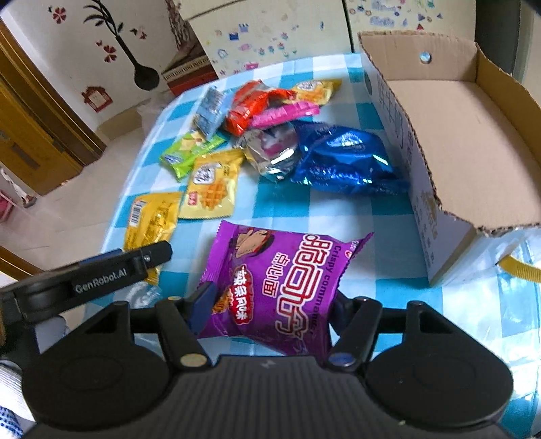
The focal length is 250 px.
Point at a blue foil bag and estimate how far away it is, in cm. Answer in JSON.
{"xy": [345, 158], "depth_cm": 17.6}
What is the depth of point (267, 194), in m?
0.244
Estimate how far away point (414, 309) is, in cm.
7.6
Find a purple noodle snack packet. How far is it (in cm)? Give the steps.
Pixel: (281, 280)
Opposite edges: (267, 346), (291, 232)
Size in the image = sqrt((291 - 267)^2 + (346 - 232)^2) = 116 px
Actual size ≈ 6.0 cm
Depth = focal length * actual size / size in the image = 250 * 6.0 / 116 = 12.9 cm
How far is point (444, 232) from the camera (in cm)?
11.8
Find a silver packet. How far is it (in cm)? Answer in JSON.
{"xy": [274, 151], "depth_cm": 23.6}
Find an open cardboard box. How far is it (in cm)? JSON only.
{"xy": [473, 142], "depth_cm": 18.7}
